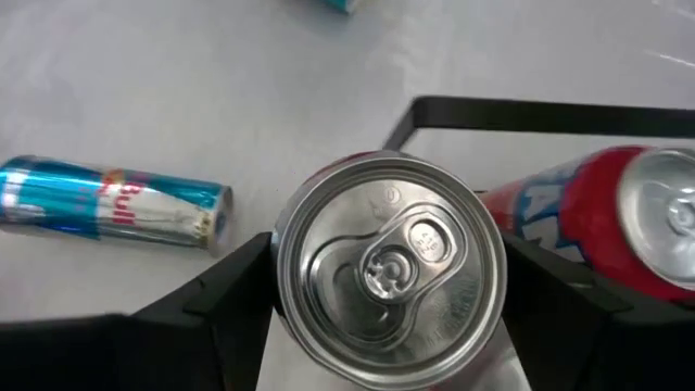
1. In a sideways sweep starting at the far left edge of the camera view, does the gripper line up with the slim silver-and-blue can at pixel (95, 202) after or before its current spot?
before
2. Scanning the image column by column from right to left, which do you reach first, the slim silver-and-blue can at pixel (95, 202) or the silver Coke can at pixel (389, 249)?
the silver Coke can
3. Suppose the planner mirrors the frame horizontally. Which side, left or right, holds the red can at pixel (604, 207)?
left
4. Shifting the gripper to the camera's left: is that moving closer to the red can at pixel (604, 207)?
no
5. Would a depth camera at this viewpoint give the red can at pixel (604, 207) a lesser depth reading than the slim silver-and-blue can at pixel (95, 202)?
yes
